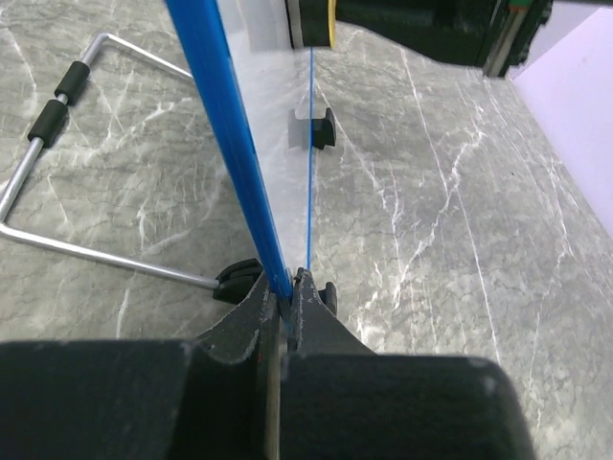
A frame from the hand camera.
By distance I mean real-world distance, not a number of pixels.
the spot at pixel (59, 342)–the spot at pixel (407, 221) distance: 0.32 m
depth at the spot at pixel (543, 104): 0.72 m
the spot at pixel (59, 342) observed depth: 0.03 m
